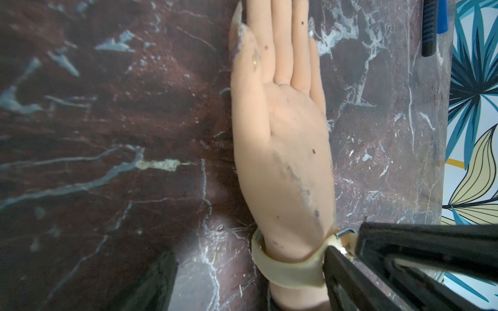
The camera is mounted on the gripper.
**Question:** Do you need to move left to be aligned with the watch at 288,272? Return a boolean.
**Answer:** False

